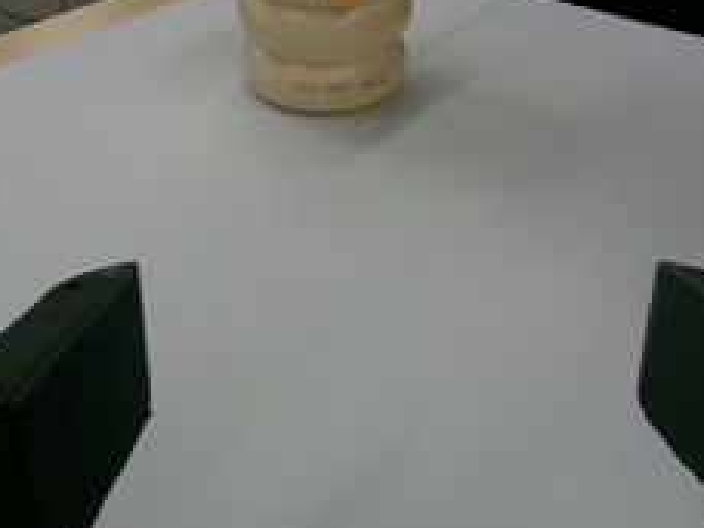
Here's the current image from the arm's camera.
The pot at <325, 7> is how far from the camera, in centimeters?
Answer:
Its depth is about 35.4 centimeters.
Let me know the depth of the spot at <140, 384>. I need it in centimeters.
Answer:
Depth: 9.5 centimeters.
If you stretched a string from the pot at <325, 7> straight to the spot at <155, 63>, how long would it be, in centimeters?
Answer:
15.1 centimeters
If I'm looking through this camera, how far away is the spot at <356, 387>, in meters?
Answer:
It's roughly 0.253 meters from the lens.
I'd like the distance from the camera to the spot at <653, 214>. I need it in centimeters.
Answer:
33.8 centimeters or so.
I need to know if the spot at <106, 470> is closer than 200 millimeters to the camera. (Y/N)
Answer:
Y
